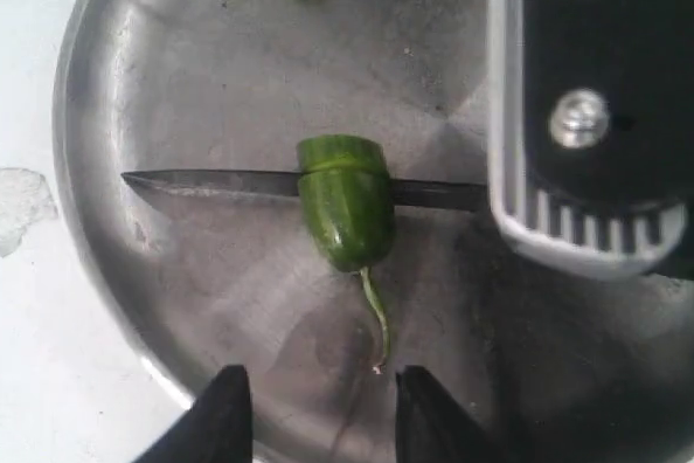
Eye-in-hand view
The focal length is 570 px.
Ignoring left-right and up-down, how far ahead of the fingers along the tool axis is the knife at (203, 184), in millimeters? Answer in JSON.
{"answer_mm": 86}

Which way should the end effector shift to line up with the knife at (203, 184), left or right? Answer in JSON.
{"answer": "left"}

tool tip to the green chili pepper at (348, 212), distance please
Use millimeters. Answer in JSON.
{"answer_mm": 57}

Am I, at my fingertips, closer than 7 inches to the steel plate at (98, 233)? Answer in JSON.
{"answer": true}

